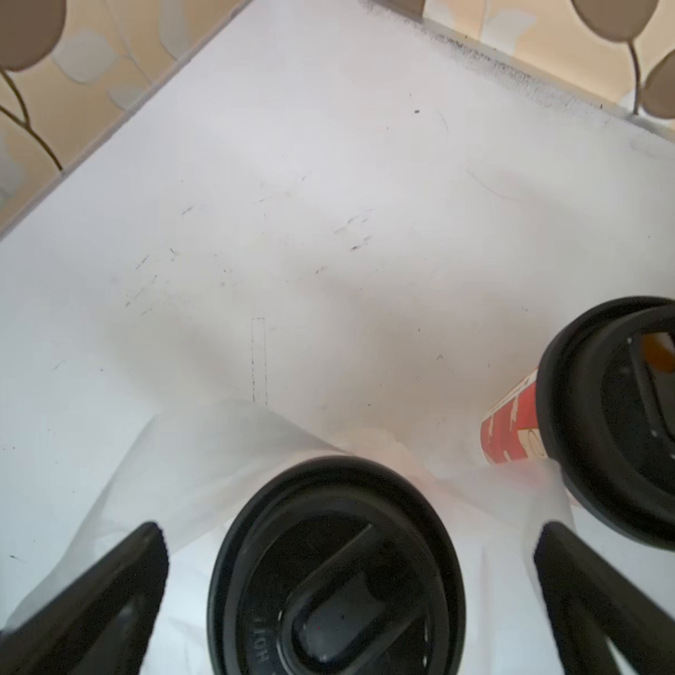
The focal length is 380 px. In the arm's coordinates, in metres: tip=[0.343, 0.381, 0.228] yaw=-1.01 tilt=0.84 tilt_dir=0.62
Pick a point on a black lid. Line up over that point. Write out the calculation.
Black lid: at (671, 423)
Going straight down, the gripper lands at: (357, 531)
Offset right in the picture ~ 0.112 m
Offset up in the picture ~ 0.034 m
Picture right, in the arm's axes = (cos(yaw), sin(yaw)) = (cos(-1.01), sin(-1.01)) = (0.532, -0.847)
Picture up, in the arm's axes = (-sin(yaw), cos(yaw)) = (0.847, 0.532)
Move = offset right * picture right + offset up * picture up = 0.112 * (0.532, -0.847) + 0.034 * (0.847, 0.532) = (0.088, -0.077) m
Goal = tip + move = (0.343, 0.381) + (0.088, -0.077) = (0.431, 0.304) m
Distance to move = sqrt(0.088**2 + (-0.077)**2) = 0.117 m
Lined up already (within 0.02 m)? 0.117 >= 0.02, so no
